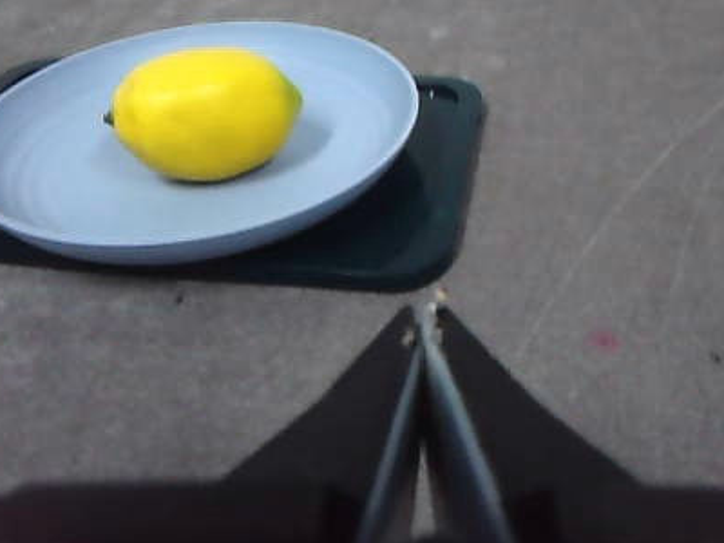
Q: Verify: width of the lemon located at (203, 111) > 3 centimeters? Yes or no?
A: Yes
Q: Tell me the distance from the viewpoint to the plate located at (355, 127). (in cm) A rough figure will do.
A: Approx. 39 centimeters
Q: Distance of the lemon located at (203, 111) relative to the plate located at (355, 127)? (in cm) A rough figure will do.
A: Approx. 8 centimeters
